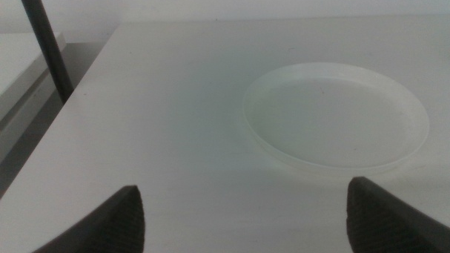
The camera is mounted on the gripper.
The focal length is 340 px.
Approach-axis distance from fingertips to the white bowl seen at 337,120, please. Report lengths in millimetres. Estimated 240 millimetres.
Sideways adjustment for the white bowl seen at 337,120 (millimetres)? Just about 106 millimetres to the right.
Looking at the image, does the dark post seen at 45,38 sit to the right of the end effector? Nope.
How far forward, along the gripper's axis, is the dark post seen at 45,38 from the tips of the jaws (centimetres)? 28.9 centimetres from the fingertips.
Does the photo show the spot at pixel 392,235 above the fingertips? Nope.
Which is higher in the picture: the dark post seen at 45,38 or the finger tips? In the picture, the dark post seen at 45,38 appears higher than the finger tips.
